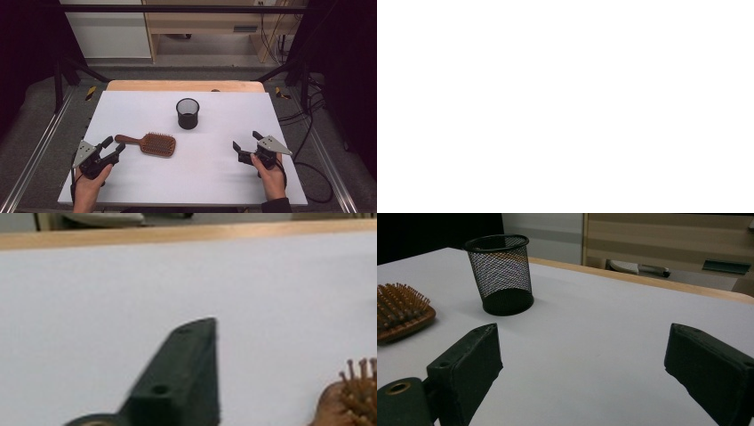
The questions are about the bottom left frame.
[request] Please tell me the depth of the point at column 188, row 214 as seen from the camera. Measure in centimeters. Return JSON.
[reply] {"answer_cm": 218.3}
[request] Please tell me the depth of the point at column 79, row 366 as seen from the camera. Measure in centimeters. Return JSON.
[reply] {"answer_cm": 27.9}
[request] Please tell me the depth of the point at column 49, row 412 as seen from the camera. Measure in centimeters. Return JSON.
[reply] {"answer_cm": 24.6}
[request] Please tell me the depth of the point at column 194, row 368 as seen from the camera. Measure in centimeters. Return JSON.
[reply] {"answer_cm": 8.2}
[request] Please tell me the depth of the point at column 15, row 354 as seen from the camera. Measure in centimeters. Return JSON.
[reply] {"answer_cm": 29.0}
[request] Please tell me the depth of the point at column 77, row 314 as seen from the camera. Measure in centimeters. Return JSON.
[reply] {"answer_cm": 32.9}
